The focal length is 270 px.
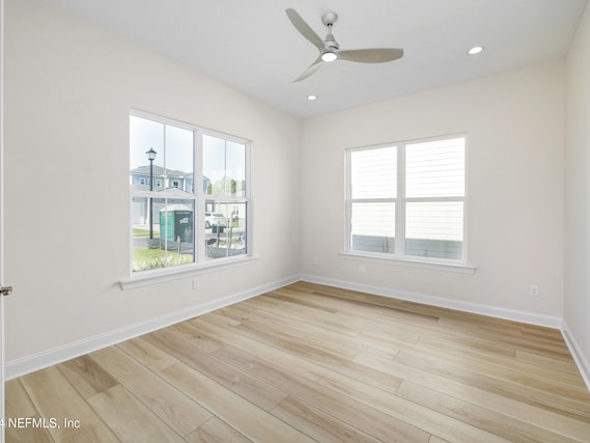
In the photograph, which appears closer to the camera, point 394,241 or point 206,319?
point 206,319

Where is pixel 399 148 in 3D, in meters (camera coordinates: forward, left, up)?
(3.97, -1.53, 1.06)

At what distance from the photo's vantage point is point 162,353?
243 centimetres

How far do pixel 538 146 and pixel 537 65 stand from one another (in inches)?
35.1

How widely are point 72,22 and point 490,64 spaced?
4119 mm

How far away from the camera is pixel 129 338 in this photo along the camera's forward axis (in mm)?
2689

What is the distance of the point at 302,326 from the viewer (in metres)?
3.01

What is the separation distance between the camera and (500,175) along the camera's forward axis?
319 centimetres

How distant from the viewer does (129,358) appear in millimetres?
2344

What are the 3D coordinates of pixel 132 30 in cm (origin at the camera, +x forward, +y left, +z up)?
(254, 151, 177)

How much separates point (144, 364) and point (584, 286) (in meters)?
3.64

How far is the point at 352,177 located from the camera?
4491mm

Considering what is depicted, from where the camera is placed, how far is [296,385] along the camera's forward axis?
1.99 meters

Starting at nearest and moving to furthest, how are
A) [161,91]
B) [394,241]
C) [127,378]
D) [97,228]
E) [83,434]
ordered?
1. [83,434]
2. [127,378]
3. [97,228]
4. [161,91]
5. [394,241]

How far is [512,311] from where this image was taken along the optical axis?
123 inches

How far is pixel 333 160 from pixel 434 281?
240cm

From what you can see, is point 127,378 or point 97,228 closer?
point 127,378

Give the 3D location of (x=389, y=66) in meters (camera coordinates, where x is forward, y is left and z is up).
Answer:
(3.07, -1.07, 1.75)

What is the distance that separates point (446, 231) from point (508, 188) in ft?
2.81

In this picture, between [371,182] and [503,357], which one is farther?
[371,182]

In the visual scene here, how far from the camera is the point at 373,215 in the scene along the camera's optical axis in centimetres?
428

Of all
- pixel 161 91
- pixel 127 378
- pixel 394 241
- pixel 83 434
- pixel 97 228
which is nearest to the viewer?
pixel 83 434

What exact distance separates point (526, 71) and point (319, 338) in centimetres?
371
